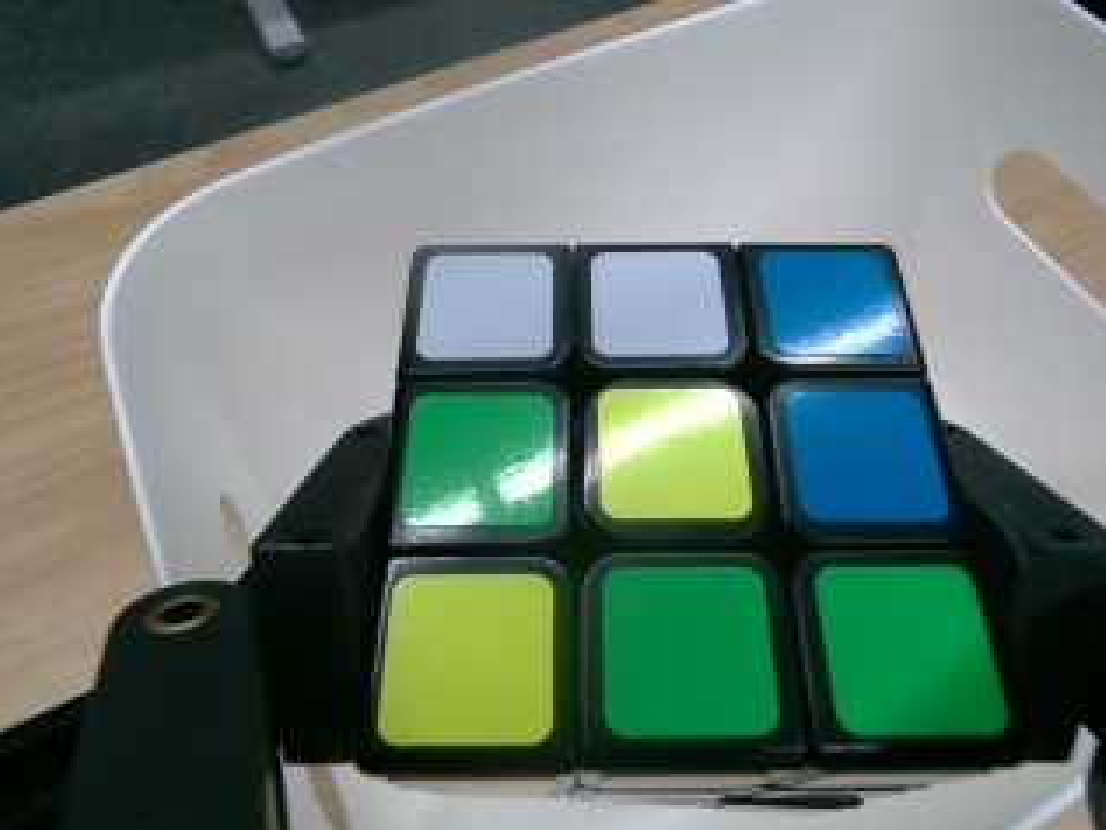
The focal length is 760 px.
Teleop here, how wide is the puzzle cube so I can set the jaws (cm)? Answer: about 5.9cm
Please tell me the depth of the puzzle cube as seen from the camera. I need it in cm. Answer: about 7.8cm
